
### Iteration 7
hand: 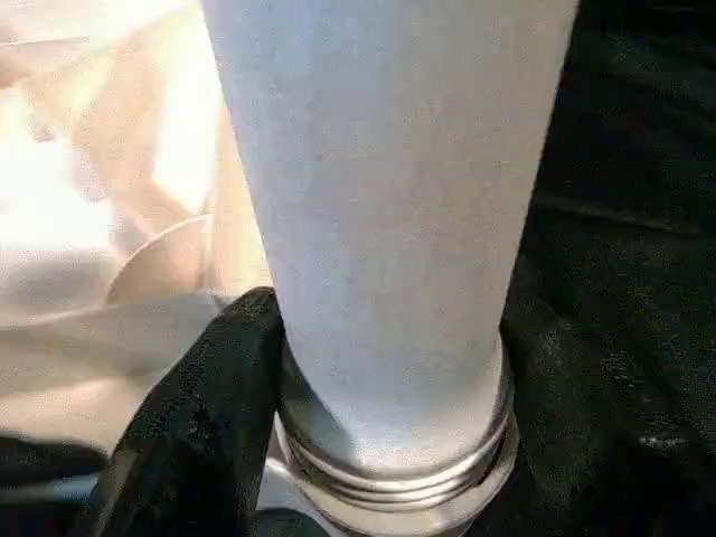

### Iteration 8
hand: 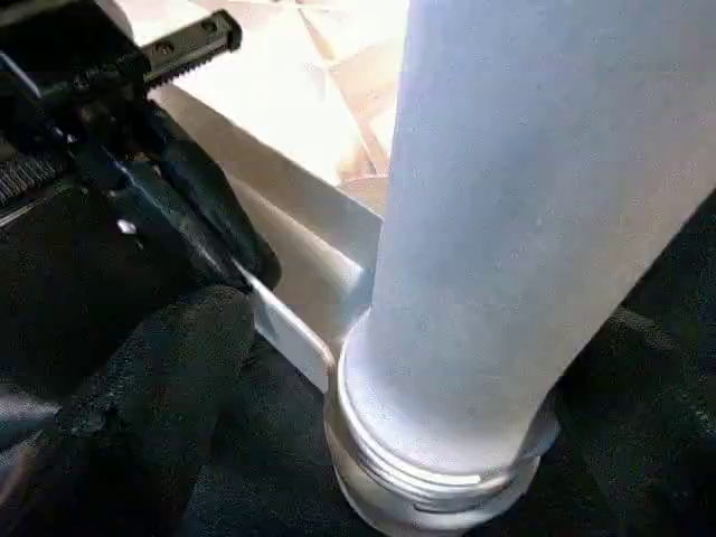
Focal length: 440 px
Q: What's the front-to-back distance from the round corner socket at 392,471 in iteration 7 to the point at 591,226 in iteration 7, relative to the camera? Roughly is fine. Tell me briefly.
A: That's about 0.13 m.
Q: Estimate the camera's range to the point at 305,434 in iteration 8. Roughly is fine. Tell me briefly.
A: Around 0.16 m.
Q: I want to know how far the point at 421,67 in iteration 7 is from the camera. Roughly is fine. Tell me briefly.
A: Its depth is about 0.05 m.
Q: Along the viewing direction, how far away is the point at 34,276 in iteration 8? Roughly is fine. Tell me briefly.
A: The camera is 0.20 m from the point at 34,276 in iteration 8.
